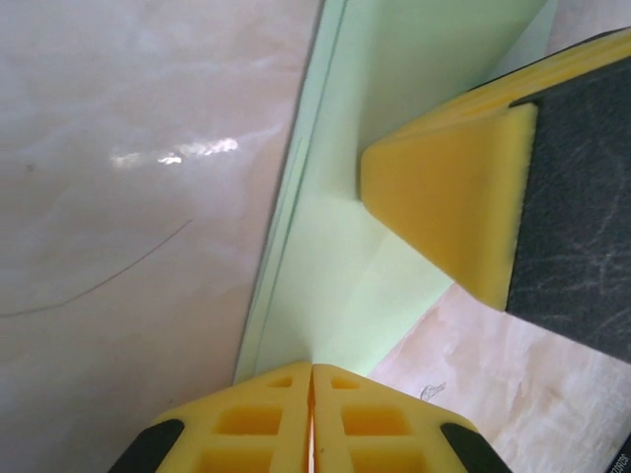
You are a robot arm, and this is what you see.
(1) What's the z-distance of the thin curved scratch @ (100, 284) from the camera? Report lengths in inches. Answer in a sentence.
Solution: From the lens, the thin curved scratch @ (100, 284) is about 2.5 inches away.
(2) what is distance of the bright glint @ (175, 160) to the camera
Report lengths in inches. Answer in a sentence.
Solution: Judging by eye, the bright glint @ (175, 160) is 2.6 inches from the camera.
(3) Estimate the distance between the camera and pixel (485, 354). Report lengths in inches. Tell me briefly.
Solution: Pixel (485, 354) sits 5.9 inches from the camera.
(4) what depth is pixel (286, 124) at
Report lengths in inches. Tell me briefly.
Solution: Judging by eye, pixel (286, 124) is 3.1 inches from the camera.
